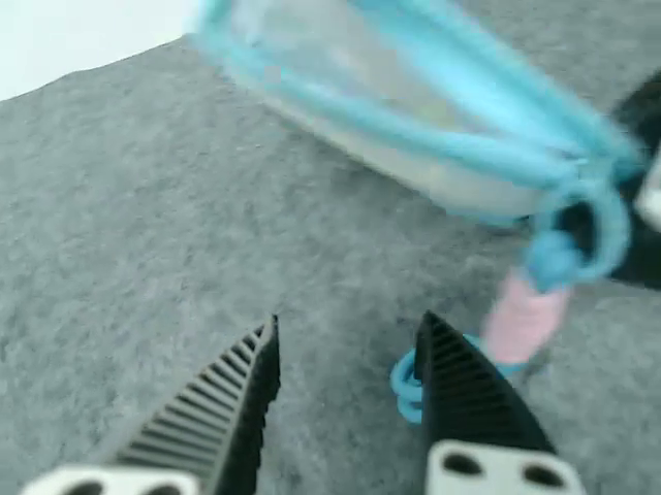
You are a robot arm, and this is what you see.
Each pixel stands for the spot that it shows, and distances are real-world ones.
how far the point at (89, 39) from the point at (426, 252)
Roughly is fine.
It's about 0.36 m.

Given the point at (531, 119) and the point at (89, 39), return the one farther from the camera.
Farther: the point at (89, 39)

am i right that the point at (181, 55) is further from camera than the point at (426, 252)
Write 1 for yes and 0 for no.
1

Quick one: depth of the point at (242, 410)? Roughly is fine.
I'd say 0.09 m.

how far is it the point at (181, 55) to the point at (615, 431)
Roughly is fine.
~0.41 m

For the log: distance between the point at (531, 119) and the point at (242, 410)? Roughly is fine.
Best guess: 0.09 m.

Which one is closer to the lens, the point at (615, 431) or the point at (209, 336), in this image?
The point at (615, 431) is in front.

